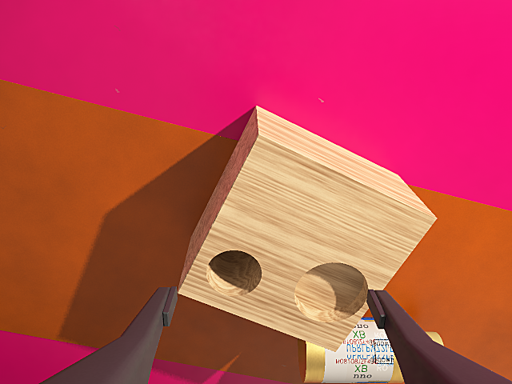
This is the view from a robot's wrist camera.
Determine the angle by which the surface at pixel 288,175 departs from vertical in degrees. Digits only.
90

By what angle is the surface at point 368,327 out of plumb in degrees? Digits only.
4

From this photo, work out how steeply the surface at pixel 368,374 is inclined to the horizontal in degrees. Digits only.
0

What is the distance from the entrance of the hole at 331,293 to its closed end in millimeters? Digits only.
12

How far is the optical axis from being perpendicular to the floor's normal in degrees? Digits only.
66

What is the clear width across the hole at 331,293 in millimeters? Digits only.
50

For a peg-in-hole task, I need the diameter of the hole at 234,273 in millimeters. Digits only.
36

